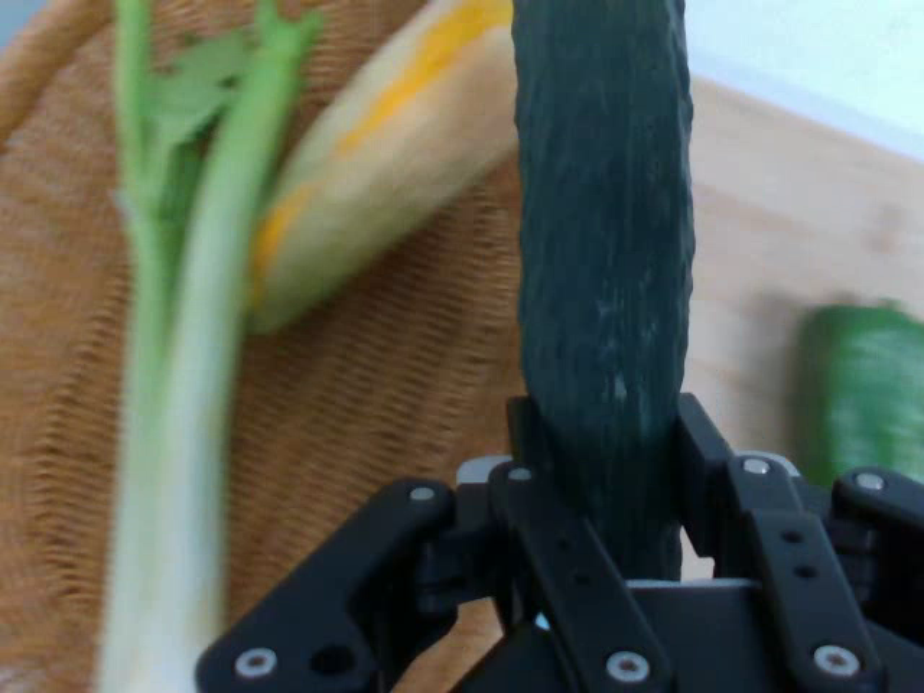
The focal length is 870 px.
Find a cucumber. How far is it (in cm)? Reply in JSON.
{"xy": [604, 273], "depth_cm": 17.1}
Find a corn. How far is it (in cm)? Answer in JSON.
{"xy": [384, 159], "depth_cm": 30.3}
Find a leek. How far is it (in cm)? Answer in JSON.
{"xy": [181, 360], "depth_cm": 33.9}
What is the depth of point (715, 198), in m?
0.372
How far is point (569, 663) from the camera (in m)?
0.097
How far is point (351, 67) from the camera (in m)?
0.389
